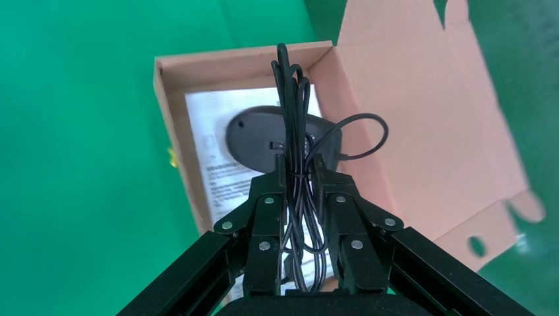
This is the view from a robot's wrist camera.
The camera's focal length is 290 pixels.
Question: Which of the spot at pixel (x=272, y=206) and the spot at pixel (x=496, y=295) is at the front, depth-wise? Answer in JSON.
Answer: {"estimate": "spot at pixel (x=496, y=295)"}

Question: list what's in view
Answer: gripper, black cable, dark rounded device, printed paper, cardboard box, green surface

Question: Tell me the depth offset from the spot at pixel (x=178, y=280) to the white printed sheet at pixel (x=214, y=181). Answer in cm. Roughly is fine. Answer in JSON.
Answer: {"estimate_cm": 19}

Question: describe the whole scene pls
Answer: A black gripper is seen from above, holding a bundled black cable over an open cardboard box. Inside the box is a dark rounded object lying on a white printed sheet. The box sits on a green surface with its lid flipped open to the right.

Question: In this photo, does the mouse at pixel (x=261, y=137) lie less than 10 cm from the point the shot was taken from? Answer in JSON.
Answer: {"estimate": false}

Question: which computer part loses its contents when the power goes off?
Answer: RAM

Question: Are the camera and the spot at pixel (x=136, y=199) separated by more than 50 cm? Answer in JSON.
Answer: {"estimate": false}

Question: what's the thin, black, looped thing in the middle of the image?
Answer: It's a bundled cable.

